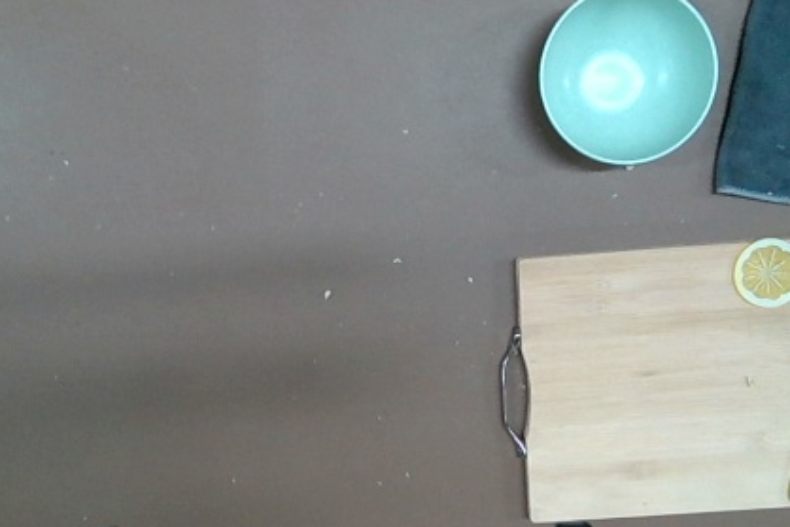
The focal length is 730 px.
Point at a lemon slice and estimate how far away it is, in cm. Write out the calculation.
Location: (770, 269)
Opposite edges: (770, 238), (770, 306)
Size in the image = 306 - 238 = 68 px
Real size ≈ 5.7 cm
Depth = focal length * real size / size in the image = 730 * 5.7 / 68 = 61.2 cm
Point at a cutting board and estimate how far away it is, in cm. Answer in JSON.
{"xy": [664, 382], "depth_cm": 62.0}
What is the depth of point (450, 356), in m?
0.635
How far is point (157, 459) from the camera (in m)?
0.655
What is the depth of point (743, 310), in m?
0.609
